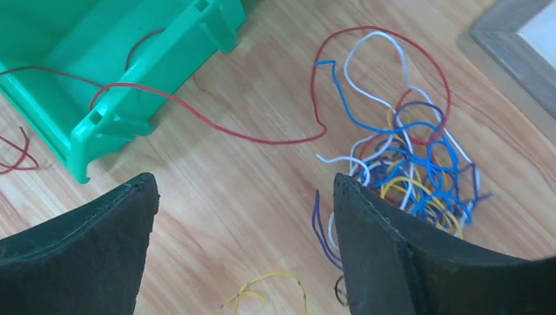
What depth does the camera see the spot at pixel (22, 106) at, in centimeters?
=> 25.5 cm
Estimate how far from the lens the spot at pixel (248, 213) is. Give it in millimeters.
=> 278 mm
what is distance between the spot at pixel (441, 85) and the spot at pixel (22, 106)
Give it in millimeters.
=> 301 mm
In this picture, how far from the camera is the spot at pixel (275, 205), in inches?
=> 10.9 in
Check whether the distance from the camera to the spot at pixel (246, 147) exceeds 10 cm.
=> yep
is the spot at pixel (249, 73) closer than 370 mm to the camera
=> yep
